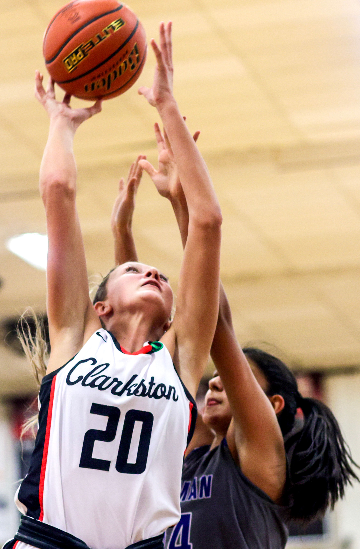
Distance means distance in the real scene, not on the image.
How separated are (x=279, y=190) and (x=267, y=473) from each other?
619 cm

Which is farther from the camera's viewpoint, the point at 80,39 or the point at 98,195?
the point at 98,195

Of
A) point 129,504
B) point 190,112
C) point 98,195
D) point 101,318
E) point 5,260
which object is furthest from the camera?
point 5,260

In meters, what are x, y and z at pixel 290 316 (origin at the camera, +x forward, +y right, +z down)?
(16.44, 1.12, 0.43)

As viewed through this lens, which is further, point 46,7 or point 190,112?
point 190,112

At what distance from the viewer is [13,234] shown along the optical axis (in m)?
12.3

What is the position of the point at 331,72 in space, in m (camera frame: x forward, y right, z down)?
(8.18, 0.76, -1.01)

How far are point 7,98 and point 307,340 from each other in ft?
32.2

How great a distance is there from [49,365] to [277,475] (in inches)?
41.9

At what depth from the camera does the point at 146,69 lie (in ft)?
26.9

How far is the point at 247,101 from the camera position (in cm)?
878

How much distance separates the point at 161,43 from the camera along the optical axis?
4.43m

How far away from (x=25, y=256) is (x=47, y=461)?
942 centimetres

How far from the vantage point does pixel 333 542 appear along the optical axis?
1892 centimetres

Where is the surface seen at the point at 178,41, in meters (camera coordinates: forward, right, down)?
(7.84, -0.01, -1.12)

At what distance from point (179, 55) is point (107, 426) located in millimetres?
4572

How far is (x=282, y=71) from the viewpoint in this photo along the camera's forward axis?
323 inches

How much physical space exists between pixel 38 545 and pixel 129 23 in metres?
1.83

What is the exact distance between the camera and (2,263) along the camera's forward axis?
13502mm

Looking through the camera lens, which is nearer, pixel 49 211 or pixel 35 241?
pixel 49 211

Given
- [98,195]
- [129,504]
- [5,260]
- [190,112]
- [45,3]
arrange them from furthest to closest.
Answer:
[5,260] → [98,195] → [190,112] → [45,3] → [129,504]

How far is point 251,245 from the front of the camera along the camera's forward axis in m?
12.8

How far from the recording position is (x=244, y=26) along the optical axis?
24.9 feet
